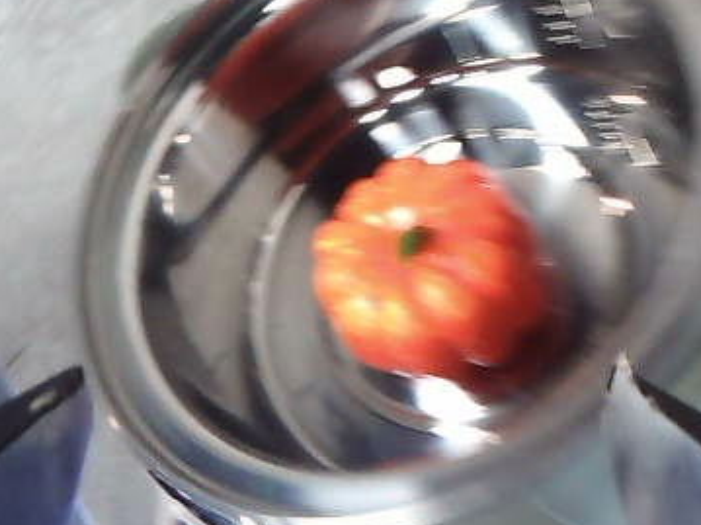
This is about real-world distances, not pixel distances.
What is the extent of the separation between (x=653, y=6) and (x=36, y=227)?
0.43 m

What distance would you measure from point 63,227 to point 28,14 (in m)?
0.24

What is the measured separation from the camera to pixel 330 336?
1.286 ft

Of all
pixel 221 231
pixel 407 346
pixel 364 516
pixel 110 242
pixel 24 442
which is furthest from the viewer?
pixel 221 231

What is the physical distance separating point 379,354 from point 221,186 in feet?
0.38

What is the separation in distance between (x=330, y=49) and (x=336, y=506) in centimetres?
20.2

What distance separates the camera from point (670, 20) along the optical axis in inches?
10.33

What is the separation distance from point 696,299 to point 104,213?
21.7cm

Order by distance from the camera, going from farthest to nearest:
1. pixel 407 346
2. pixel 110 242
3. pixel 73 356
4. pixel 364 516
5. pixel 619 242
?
1. pixel 73 356
2. pixel 619 242
3. pixel 110 242
4. pixel 407 346
5. pixel 364 516

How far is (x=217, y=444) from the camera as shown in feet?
0.89

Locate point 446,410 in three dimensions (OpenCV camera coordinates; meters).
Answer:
(0.038, 0.059, 0.355)

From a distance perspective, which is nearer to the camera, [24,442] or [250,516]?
[24,442]

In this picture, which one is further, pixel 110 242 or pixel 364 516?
pixel 110 242

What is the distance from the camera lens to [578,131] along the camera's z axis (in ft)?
1.17

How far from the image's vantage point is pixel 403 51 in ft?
1.19

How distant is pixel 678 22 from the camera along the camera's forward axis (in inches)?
10.19

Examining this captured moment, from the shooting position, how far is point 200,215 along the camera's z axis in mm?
372

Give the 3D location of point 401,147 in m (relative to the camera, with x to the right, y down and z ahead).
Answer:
(0.023, -0.051, 0.389)

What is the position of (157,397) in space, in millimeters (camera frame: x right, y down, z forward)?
(-63, 44, 290)

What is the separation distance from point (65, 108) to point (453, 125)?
0.35 metres

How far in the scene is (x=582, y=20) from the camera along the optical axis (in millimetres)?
309

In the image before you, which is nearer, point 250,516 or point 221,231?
point 250,516

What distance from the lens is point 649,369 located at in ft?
0.70
